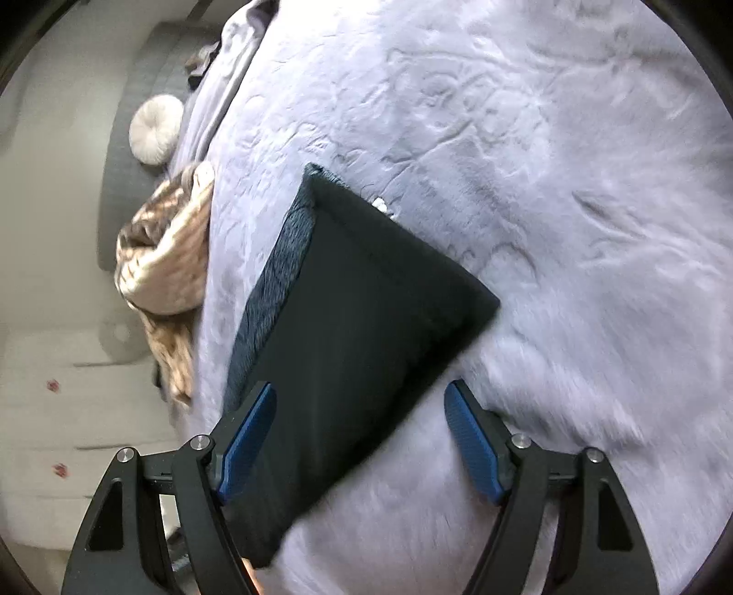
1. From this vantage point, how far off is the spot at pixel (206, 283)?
I'd estimate 384 mm.
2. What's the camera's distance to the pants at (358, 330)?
The pants at (358, 330) sits about 137 mm away.
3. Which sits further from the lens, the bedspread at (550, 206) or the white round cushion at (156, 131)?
The white round cushion is farther.
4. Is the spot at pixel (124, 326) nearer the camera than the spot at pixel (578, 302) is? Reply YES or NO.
NO
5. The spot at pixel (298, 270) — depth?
I'd estimate 176 mm.
